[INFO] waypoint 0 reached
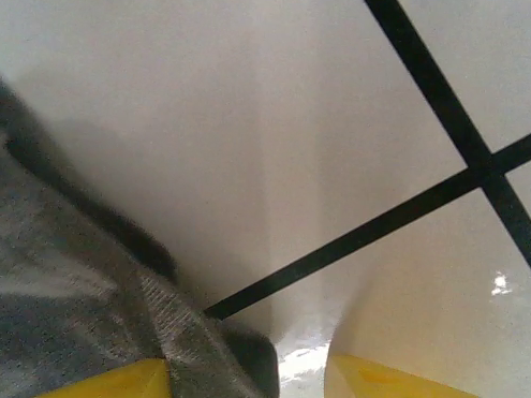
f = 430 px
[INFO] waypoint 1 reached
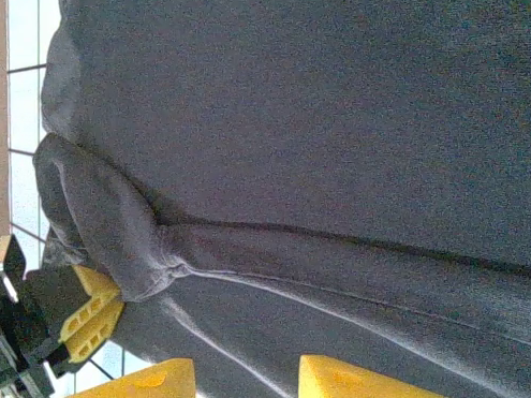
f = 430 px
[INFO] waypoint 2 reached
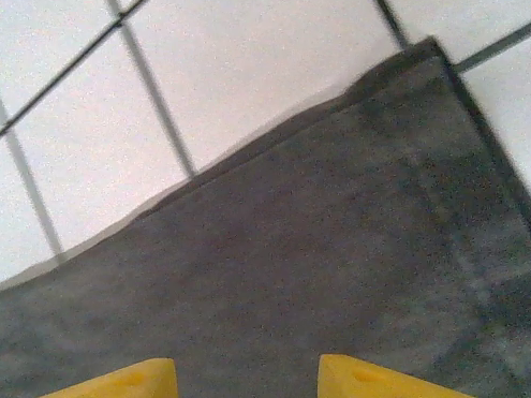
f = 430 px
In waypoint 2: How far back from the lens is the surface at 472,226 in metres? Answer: 0.148 m.
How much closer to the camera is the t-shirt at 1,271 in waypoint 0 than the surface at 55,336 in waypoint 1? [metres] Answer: 0.206 m.
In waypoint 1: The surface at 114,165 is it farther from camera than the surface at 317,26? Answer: Yep.
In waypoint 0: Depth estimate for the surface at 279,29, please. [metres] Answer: 0.070 m.
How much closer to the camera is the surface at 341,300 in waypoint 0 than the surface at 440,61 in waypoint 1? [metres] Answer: 0.100 m.
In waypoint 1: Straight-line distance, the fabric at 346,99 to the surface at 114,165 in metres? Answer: 0.229 m.
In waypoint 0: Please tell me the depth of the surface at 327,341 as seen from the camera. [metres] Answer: 0.089 m.
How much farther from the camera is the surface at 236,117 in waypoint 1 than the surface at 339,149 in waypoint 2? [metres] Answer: 0.101 m.
